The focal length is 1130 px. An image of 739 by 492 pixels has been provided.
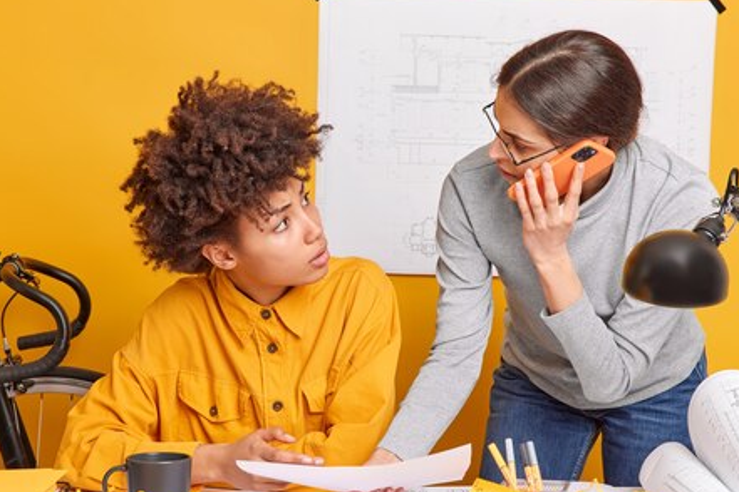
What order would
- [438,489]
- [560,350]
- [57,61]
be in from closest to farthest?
[438,489] < [560,350] < [57,61]

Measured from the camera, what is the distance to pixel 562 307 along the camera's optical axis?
1.76m

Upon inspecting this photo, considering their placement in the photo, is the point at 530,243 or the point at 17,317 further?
the point at 17,317

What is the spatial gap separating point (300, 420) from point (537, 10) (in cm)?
130

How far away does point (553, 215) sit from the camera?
181cm

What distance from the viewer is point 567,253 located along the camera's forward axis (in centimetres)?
184

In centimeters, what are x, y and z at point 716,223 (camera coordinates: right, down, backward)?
(42, -3, -140)

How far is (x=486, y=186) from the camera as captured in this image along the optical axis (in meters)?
1.99

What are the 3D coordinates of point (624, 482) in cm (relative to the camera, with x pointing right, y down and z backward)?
(46, 43, -206)

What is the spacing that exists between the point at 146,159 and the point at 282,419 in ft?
1.64

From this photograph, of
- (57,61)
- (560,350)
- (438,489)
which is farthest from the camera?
(57,61)

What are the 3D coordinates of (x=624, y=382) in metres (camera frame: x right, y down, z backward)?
(0.41, 0.22, -1.83)

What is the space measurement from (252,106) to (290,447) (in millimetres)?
583

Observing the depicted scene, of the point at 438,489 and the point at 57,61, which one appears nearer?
the point at 438,489

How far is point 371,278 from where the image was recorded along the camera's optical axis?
203 cm

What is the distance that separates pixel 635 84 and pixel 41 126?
1.47 metres

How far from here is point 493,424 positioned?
217 centimetres

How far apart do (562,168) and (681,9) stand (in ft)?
3.76

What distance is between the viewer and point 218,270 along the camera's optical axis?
2009 mm

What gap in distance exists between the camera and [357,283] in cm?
201

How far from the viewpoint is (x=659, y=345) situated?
187cm

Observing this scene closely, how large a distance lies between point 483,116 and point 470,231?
33.3 inches
